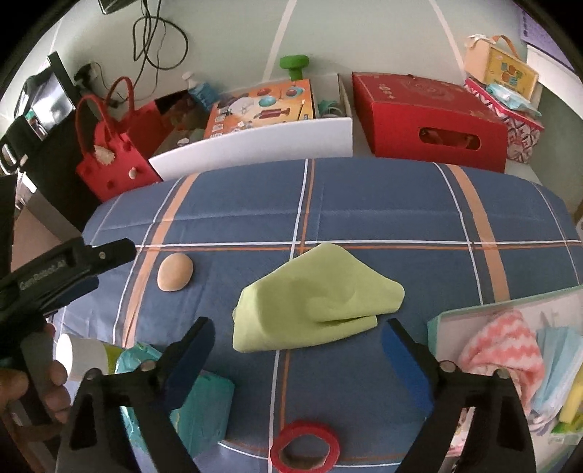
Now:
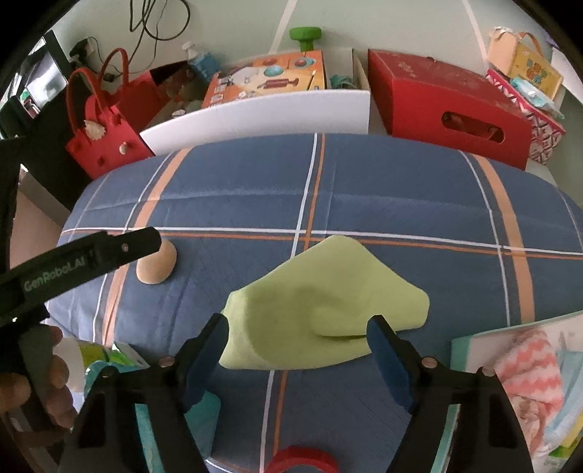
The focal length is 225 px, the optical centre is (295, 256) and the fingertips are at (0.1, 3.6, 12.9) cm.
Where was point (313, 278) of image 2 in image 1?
[307, 276]
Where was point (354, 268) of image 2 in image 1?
[340, 267]
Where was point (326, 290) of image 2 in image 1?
[318, 285]
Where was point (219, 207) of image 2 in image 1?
[227, 225]
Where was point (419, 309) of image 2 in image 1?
[395, 297]
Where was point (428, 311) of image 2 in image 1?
[403, 298]
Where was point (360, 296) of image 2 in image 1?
[346, 288]
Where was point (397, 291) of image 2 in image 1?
[376, 284]
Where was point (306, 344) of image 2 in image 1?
[303, 325]
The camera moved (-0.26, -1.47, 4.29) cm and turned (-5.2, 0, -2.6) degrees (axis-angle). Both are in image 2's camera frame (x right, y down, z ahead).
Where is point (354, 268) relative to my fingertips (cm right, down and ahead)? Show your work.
In image 1: (340, 267)
Lens distortion: small
With the camera's turn undone = (340, 267) rotated by (5.2, 0, 2.6) degrees = (340, 249)
Disparity in y = 249 - 268 = -19 px
Pixels from centre = 249 - 256 = -7 px
Depth = (focal length * move down - pixels from centre * move ahead) / disparity = (225 * (-1.47) - (-7) * 4.29) / (-19) = (-330.75 - (-30.03)) / (-19) = -300.72 / (-19) = 15.8 cm
Right of the camera ≈ 4.3 cm
Down from the camera ≈ 0.8 cm
Offset = (right, down, depth) - fingertips = (4.3, 0.8, 15.8) - (0.1, 3.6, 12.9) = (4.2, -2.8, 2.9) cm
Would closing now pinch that exact spot? no
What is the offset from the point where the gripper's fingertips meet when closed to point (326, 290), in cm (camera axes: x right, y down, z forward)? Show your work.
In image 1: (318, 285)
Lens distortion: small
With the camera's turn undone = (318, 285) rotated by (5.2, 0, 2.6) degrees = (317, 265)
Disparity in y = 265 - 290 = -25 px
Pixels from centre = 265 - 256 = 9 px
Depth = (focal length * move down - pixels from centre * move ahead) / disparity = (225 * (-1.47) - 9 * 4.29) / (-25) = (-330.75 - 38.61) / (-25) = -369.36 / (-25) = 14.8 cm
Right of the camera = (x - centre x) * depth / focal length = (326 - 295) * 14.8 / 225 = 2.0 cm
Down from the camera = (y - centre y) * depth / focal length = (290 - 256) * 14.8 / 225 = 2.2 cm
Offset = (right, down, depth) - fingertips = (2.0, 2.2, 14.8) - (0.1, 3.6, 12.9) = (1.9, -1.4, 1.9) cm
Would closing now pinch that exact spot? no
